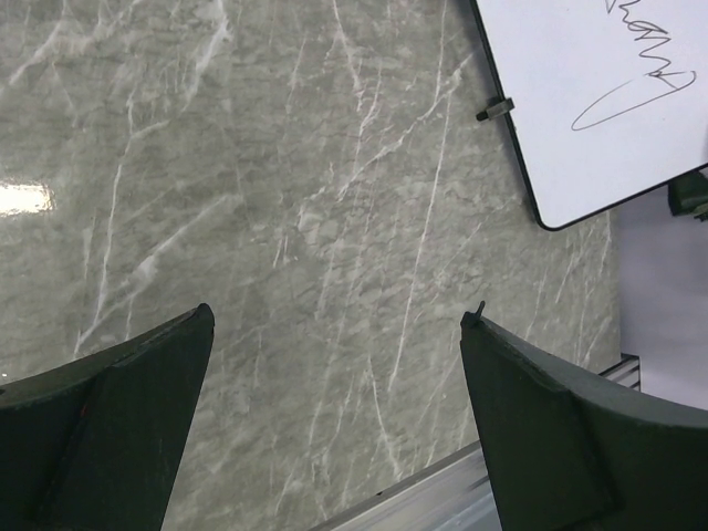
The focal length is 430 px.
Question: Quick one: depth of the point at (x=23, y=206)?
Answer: 272 mm

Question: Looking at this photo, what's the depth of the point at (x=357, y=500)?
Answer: 432 mm

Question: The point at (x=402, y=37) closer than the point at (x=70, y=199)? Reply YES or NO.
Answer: NO

